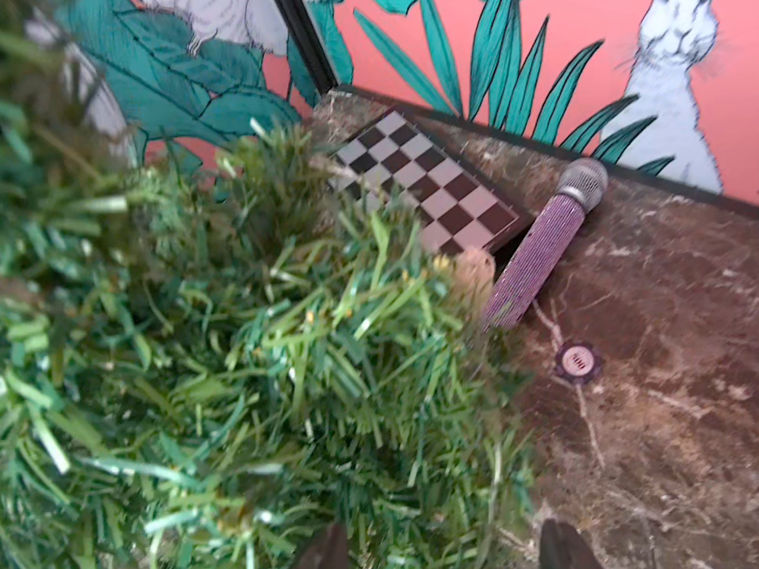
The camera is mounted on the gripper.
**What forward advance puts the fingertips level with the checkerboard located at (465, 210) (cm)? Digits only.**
41.4

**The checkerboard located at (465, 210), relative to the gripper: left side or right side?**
right

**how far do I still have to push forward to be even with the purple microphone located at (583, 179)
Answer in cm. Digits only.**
38.9

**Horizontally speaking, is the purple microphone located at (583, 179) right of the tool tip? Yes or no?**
Yes.

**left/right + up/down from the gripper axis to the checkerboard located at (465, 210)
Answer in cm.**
2.9 right, 4.8 down

